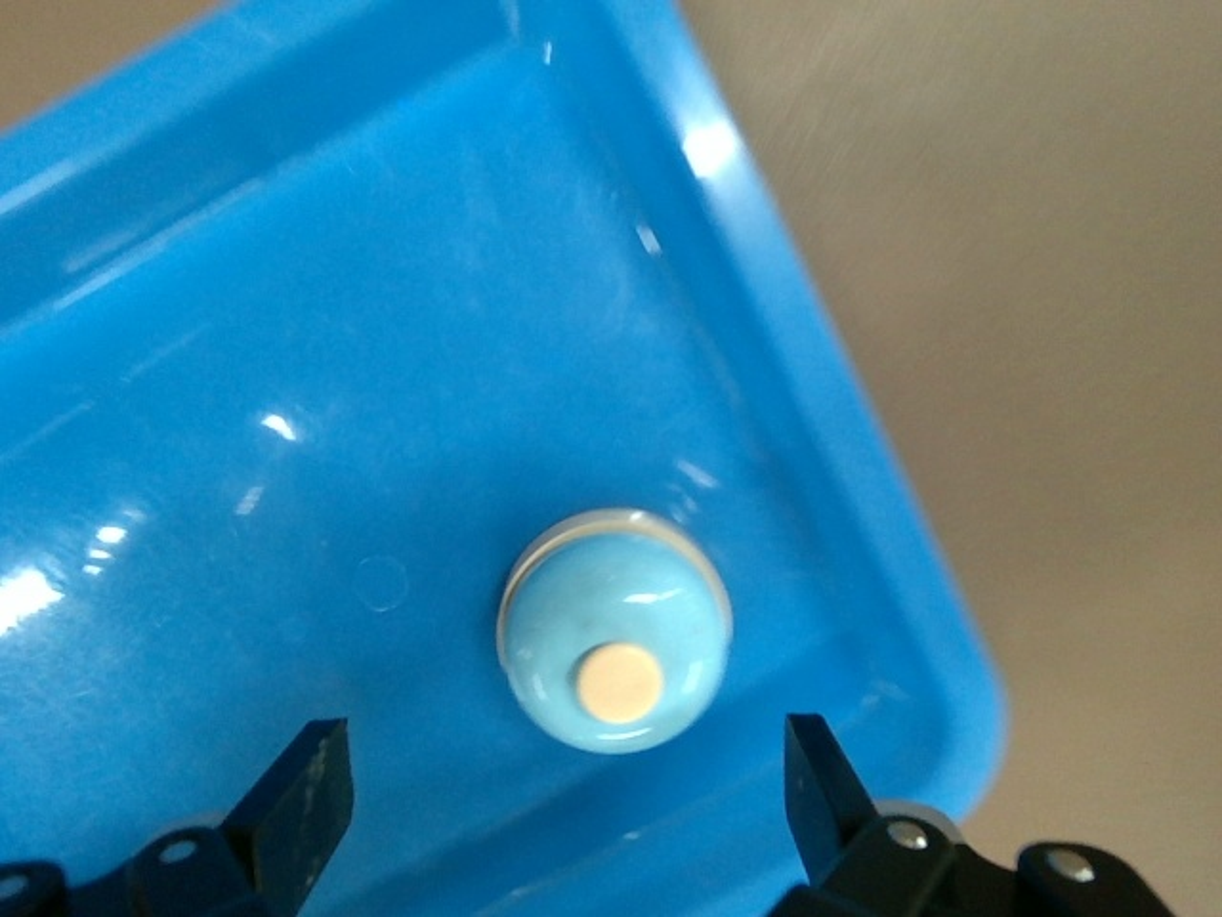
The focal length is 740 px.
Q1. How wide is the blue bell from the gripper's point of view (mm)? No need to be exact. Tell me briefly.
A1. Around 60 millimetres across.

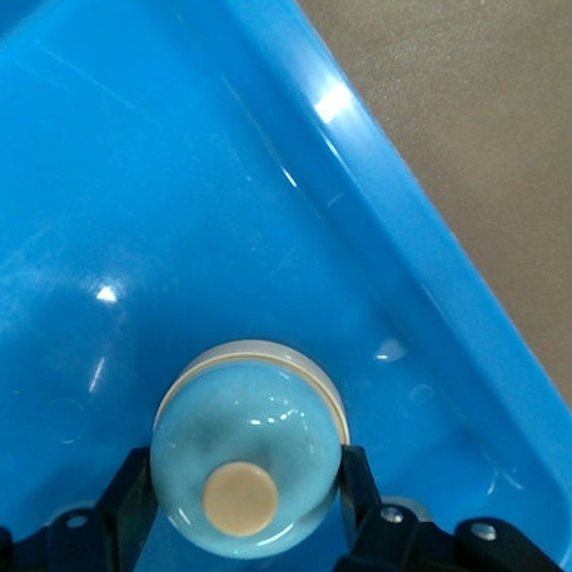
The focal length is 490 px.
Q2. How wide is the bell from the gripper's point of view (mm)? No need to be exact. Tell me briefly.
A2. Around 54 millimetres across.

